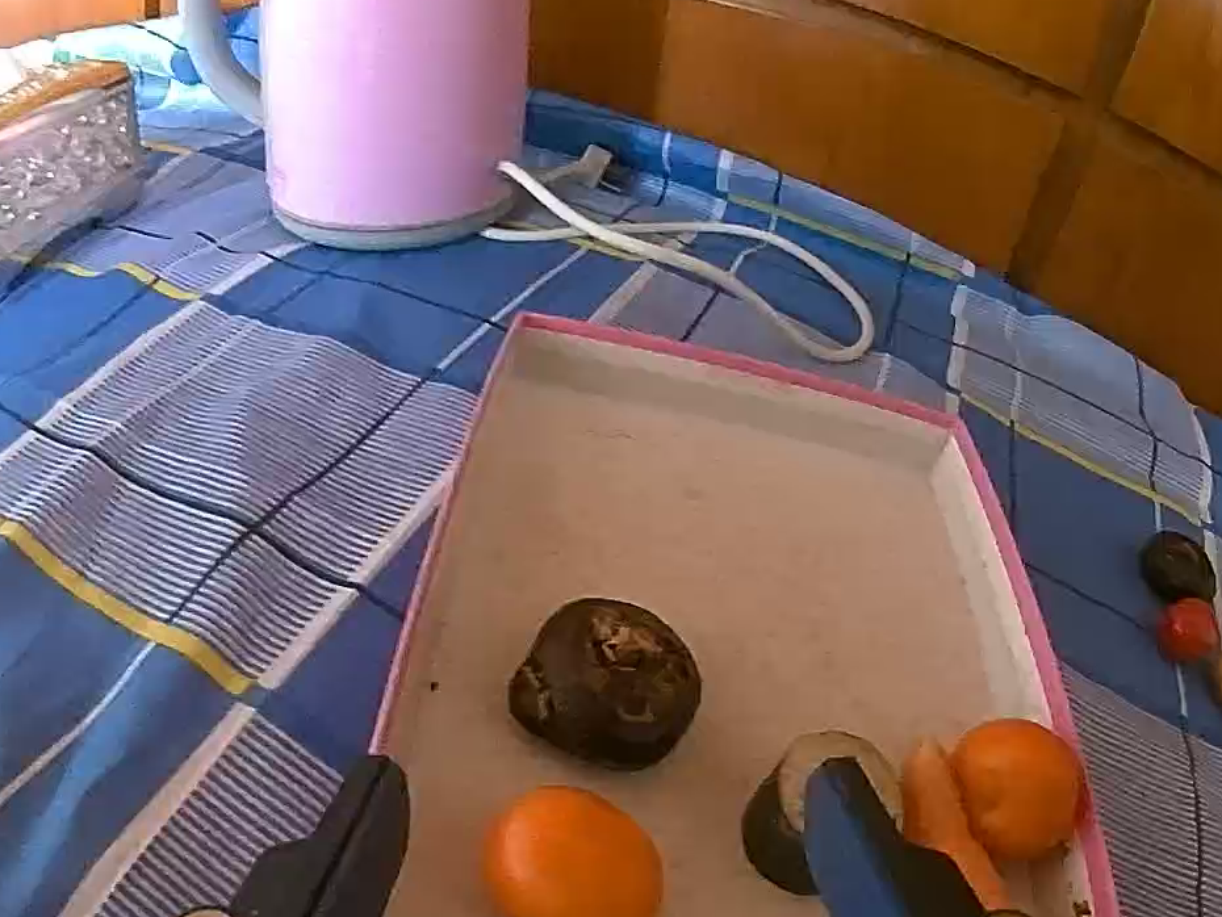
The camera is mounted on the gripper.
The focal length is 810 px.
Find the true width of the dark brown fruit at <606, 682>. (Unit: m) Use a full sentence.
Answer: Width-wise, the dark brown fruit at <606, 682> comes in at 0.044 m.
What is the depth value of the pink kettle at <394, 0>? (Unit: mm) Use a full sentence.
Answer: In this image, the depth of the pink kettle at <394, 0> is roughly 303 mm.
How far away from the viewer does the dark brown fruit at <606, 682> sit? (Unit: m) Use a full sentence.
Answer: The dark brown fruit at <606, 682> has a depth from the camera of 0.196 m.
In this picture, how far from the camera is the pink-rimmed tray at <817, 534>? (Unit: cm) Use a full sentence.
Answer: The pink-rimmed tray at <817, 534> sits 28.6 cm from the camera.
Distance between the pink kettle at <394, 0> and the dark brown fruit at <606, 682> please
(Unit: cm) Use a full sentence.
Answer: The Euclidean distance from the pink kettle at <394, 0> to the dark brown fruit at <606, 682> measures 32.4 cm.
